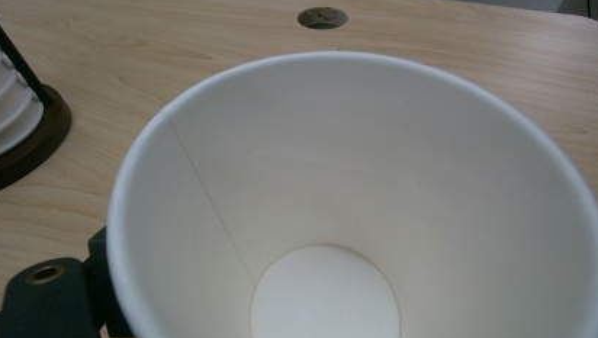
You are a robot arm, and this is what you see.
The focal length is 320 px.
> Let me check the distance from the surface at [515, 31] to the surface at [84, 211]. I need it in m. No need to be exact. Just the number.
0.37
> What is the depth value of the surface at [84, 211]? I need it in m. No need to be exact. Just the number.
0.17
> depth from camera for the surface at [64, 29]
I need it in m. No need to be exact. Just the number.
0.31
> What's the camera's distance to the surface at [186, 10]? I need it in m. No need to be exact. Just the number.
0.34
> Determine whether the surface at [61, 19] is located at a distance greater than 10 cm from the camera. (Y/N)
Y
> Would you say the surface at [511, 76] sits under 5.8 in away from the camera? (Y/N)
N
